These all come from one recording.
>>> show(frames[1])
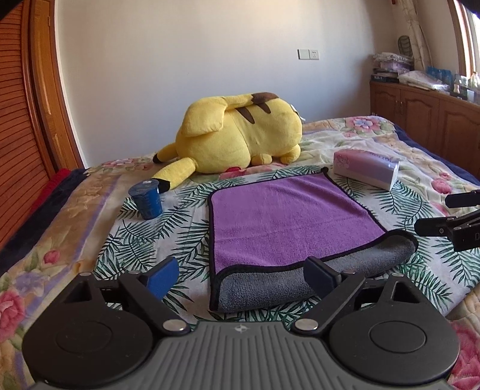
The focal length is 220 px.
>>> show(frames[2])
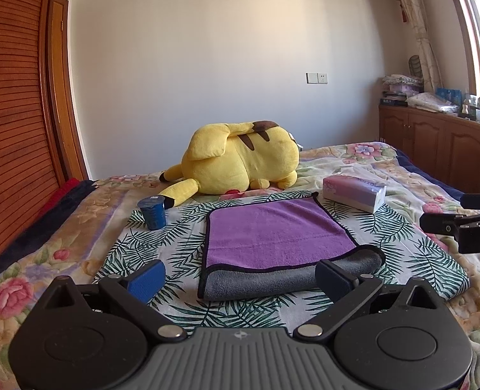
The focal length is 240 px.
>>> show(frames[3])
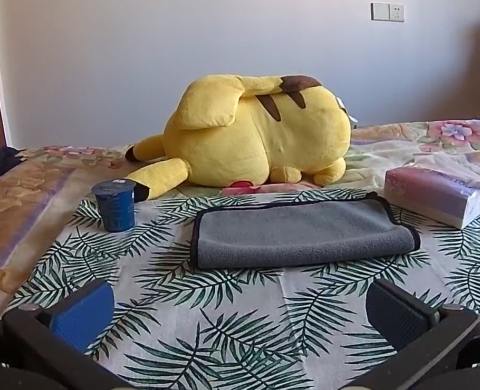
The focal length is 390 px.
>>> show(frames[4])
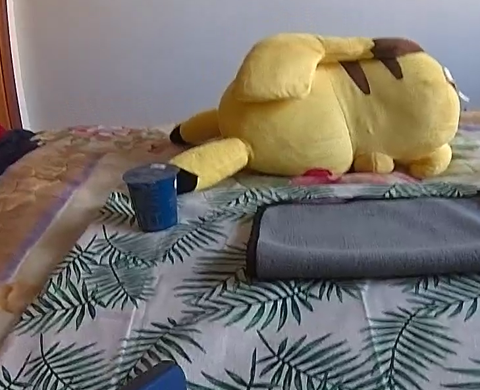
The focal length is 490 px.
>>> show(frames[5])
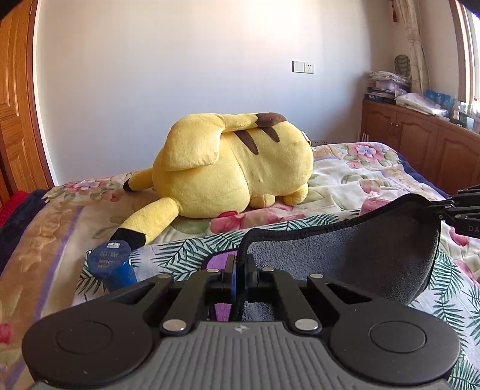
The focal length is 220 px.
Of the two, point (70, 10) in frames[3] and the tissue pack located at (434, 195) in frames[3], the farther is point (70, 10) in frames[3].
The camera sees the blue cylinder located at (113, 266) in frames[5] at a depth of 24.6 cm.
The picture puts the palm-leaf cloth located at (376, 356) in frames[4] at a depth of 33.5 cm.
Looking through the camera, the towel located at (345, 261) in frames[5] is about 19.1 cm away.
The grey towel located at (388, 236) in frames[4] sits 48.6 cm from the camera.
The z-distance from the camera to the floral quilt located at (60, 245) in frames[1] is 37.5 cm.
